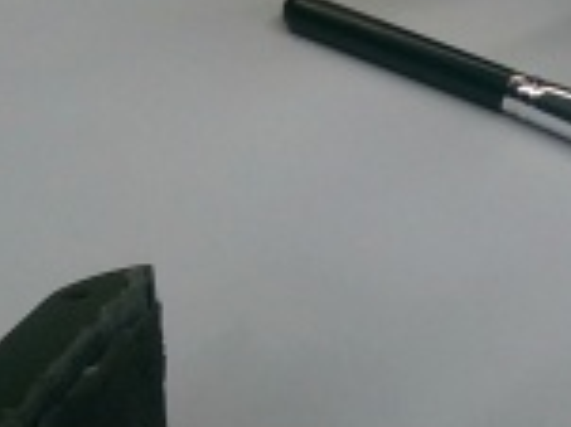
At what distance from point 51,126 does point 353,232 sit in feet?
0.28

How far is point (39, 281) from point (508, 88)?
0.451ft

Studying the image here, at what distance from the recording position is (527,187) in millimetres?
221

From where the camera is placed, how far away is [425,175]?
0.727 ft

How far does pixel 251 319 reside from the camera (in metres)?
0.19

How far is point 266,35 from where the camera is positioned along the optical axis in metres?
0.26

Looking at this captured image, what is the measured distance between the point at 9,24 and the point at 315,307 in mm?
134

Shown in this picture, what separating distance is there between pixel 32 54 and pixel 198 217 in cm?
7.9

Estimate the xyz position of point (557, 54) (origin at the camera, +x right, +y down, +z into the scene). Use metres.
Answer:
(0.089, -0.052, 0.262)

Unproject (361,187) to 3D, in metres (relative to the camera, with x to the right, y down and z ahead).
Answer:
(0.021, -0.007, 0.218)

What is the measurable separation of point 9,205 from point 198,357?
6.4cm

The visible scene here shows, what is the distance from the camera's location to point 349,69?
0.822 ft

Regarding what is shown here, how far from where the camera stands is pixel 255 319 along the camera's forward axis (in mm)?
187

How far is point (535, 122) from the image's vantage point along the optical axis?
236mm

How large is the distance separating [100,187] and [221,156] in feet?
0.10

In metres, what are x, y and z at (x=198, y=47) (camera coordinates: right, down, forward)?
(-0.025, -0.049, 0.254)

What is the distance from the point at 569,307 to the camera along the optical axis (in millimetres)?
193

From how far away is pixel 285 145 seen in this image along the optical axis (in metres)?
0.23
